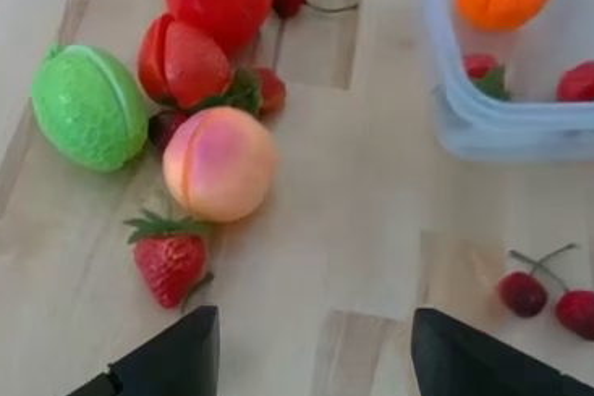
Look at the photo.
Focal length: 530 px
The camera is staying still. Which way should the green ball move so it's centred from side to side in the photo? right
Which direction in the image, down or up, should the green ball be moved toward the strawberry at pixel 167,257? down
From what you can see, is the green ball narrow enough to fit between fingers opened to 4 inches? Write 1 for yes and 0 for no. 1
